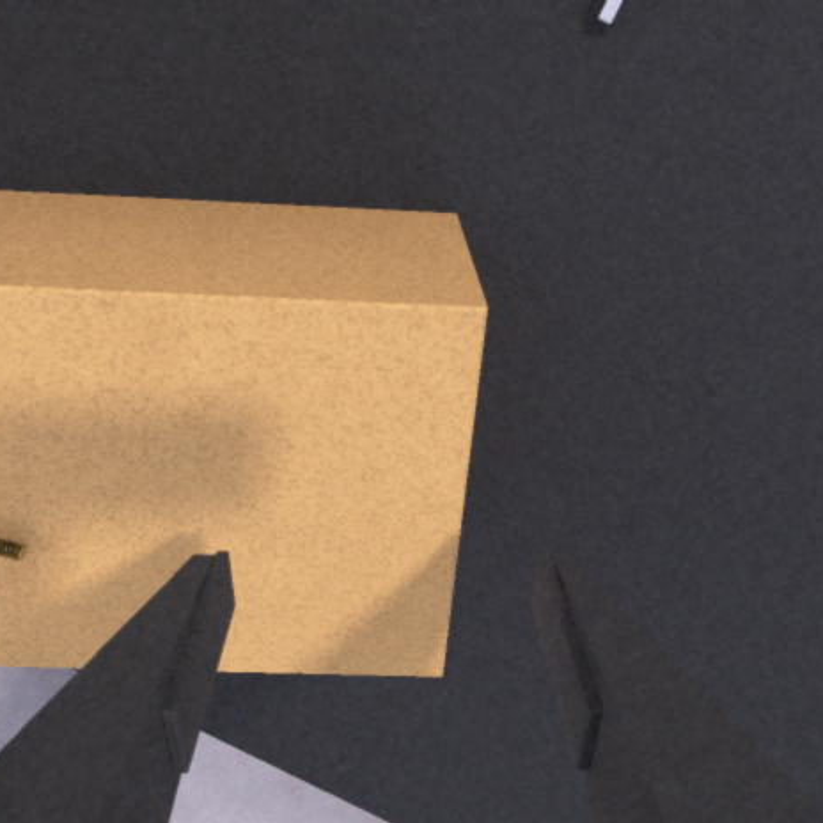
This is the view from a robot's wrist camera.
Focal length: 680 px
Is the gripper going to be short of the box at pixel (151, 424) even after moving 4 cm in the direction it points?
Nope

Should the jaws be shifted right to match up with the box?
Nope

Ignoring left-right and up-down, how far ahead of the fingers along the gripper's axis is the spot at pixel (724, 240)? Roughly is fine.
10 cm

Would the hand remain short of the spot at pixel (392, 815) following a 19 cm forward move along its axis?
Nope

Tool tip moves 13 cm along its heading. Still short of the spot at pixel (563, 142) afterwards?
Nope

